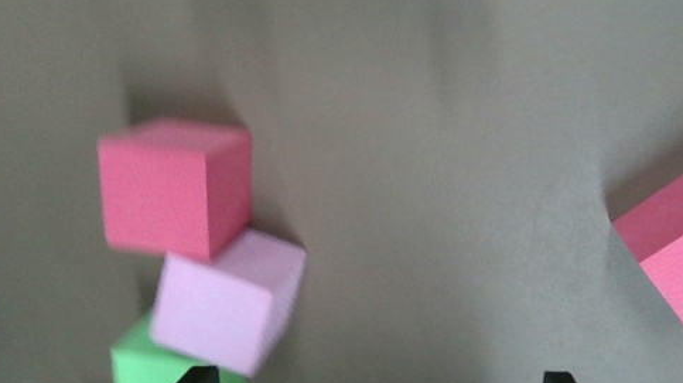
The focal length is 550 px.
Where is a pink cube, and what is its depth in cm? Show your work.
Pixel: (176, 177)
Opposite edges: (102, 189), (250, 189)
Size in pixels = 250 - 102 = 148 px
True size: about 8.1 cm
Distance from the camera = focal length * true size / size in pixels = 550 * 8.1 / 148 = 30.1 cm
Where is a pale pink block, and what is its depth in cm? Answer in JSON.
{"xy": [222, 311], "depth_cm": 30.7}
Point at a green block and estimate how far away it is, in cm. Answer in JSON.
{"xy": [147, 368], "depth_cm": 32.3}
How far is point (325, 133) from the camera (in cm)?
33.3
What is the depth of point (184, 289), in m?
0.306
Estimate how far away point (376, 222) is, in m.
0.347
